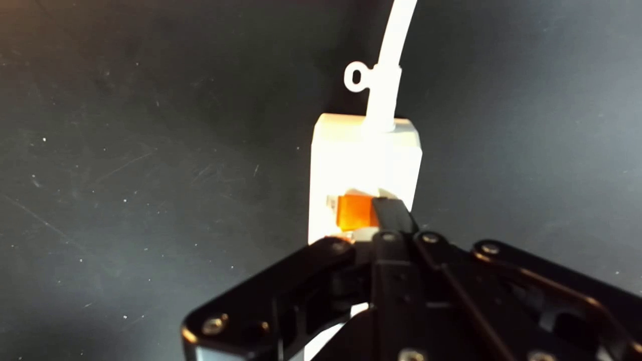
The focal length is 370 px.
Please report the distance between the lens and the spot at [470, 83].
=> 183 millimetres
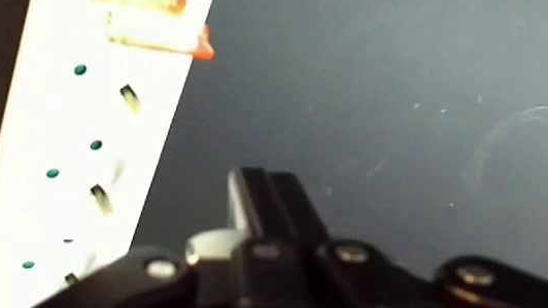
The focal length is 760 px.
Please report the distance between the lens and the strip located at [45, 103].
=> 239 millimetres
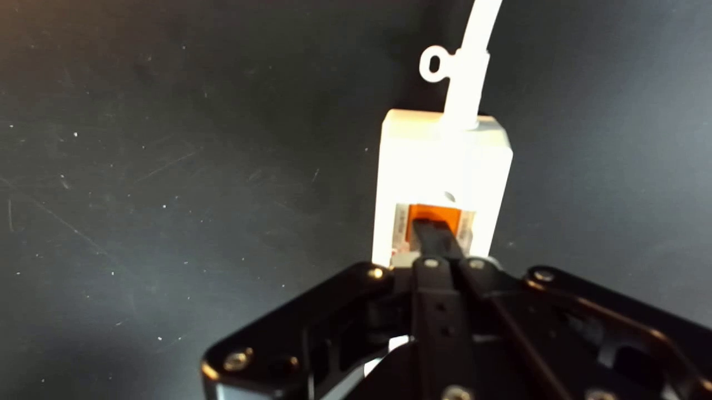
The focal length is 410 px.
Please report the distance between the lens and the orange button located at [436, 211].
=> 172 millimetres
